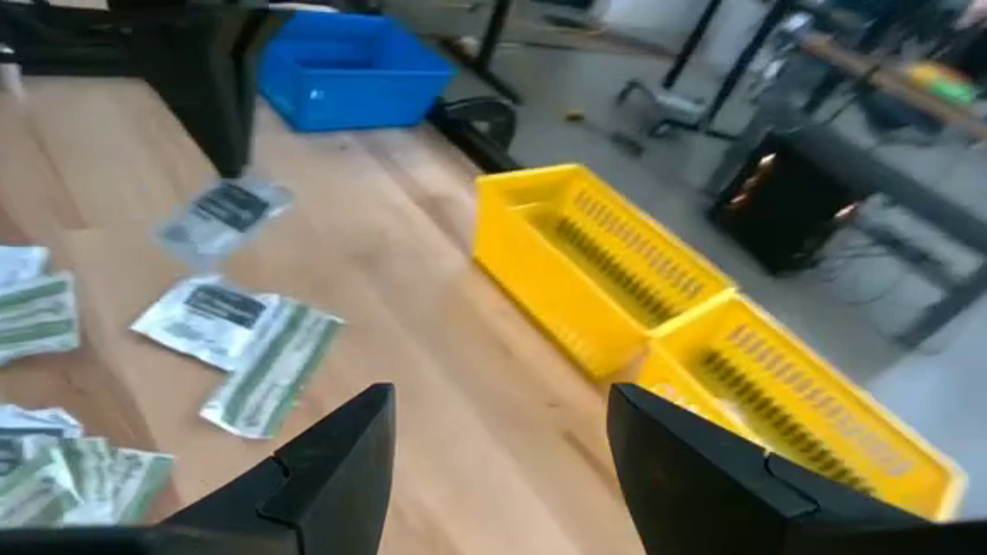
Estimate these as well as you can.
(1) If a vertical line through the gripper splits the frame and I delete the piece holding the small white packet at pixel (225,214), is it the right or left piece that gets deleted?
Solution: left
(2) If the small white packet at pixel (225,214) were nudged away from the picture's centre line, which way would it travel, left or right?
Solution: left
(3) If the photo were flipped upside down, which of the green-white strip packet at pixel (251,401) or the small white packet at pixel (225,214) would end up nearer the bottom edge?
Solution: the small white packet
